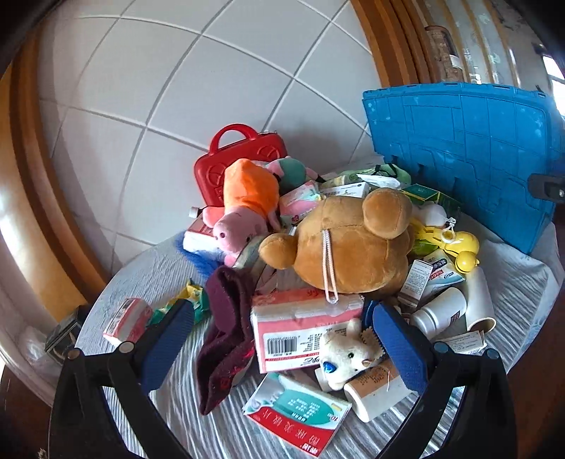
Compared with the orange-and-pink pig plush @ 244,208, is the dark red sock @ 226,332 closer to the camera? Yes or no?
Yes.
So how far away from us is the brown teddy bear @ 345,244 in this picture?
Around 16.6 cm.
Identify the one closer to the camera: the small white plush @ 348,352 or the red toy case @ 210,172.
The small white plush.
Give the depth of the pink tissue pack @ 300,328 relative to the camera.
Around 19.9 cm.
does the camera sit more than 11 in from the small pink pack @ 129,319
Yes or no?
Yes.
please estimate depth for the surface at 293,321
Around 19.8 cm.
